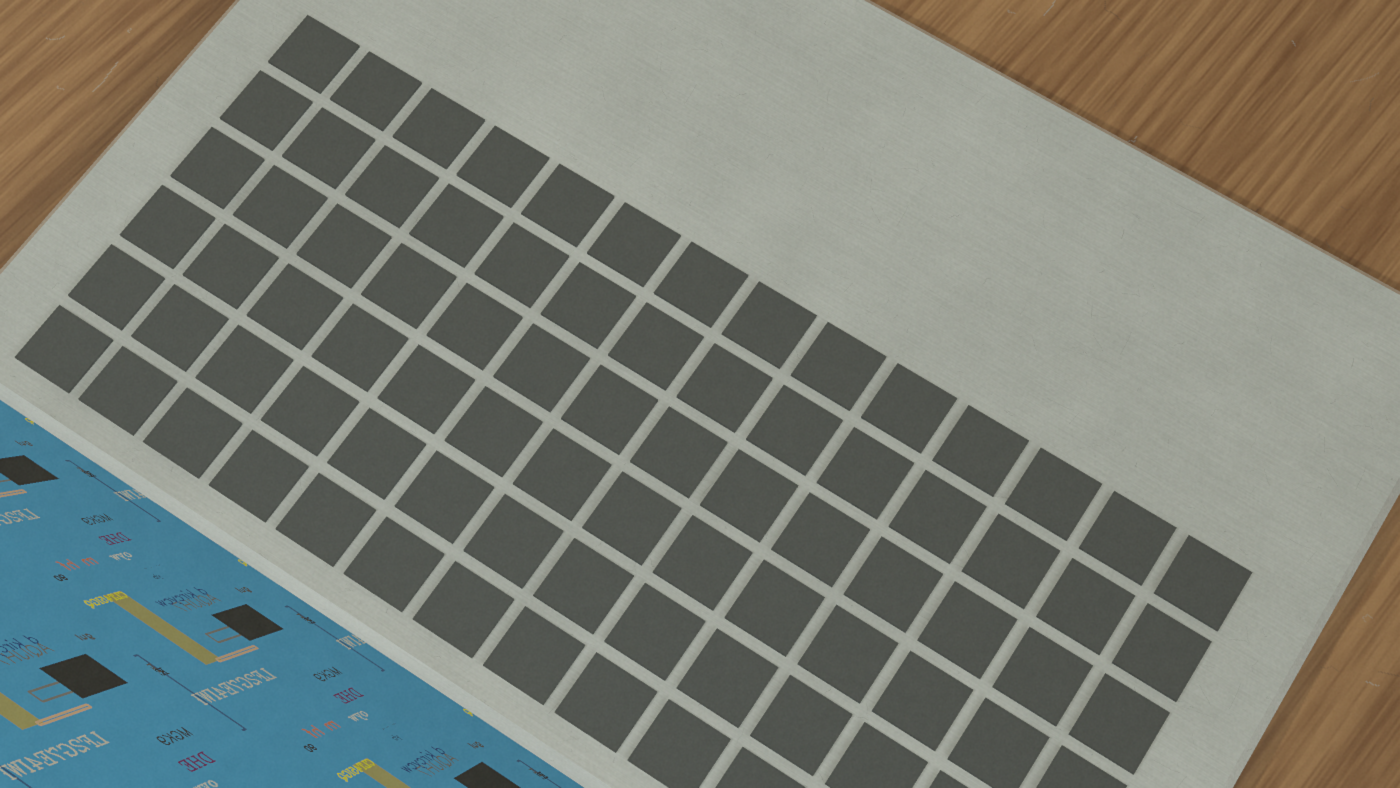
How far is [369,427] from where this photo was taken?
48.9 cm

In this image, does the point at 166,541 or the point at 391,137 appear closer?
the point at 166,541

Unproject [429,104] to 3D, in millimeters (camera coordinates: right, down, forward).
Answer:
(-66, -70, 522)

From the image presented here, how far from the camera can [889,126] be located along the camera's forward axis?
52.1 centimetres

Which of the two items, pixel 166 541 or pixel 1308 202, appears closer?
pixel 166 541

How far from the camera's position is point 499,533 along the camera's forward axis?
0.48 metres

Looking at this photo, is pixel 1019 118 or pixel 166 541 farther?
pixel 1019 118

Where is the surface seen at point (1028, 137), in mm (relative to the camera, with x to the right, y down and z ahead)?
(79, -62, 519)

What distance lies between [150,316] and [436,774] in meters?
0.14

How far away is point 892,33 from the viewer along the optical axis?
53.1cm

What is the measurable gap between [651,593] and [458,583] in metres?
0.04

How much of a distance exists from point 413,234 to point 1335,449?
219mm

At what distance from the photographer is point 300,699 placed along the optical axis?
418mm

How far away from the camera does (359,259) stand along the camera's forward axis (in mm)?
506

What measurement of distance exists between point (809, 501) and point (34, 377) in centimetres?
18.1

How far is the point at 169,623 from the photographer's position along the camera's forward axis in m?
0.42

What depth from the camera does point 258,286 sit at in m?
0.50
